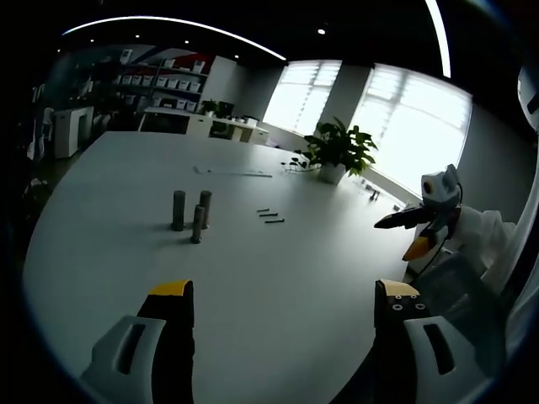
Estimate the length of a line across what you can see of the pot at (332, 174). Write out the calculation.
Physical size ≈ 12.8 cm
Edge pixels: (321, 168), (343, 176)
Size in pixels = √((343 − 321)² + (176 − 168)²) = 23 px
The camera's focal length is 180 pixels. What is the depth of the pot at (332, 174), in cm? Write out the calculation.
Depth = focal length × physical size / size in pixels = 180 × 12.8 / 23 = 100.2 cm
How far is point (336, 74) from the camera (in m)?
2.619
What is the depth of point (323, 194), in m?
0.726
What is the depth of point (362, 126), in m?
2.389
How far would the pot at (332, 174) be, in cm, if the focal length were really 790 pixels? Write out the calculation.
Depth = focal length × physical size / size in pixels = 790 × 12.8 / 23 = 439.7 cm
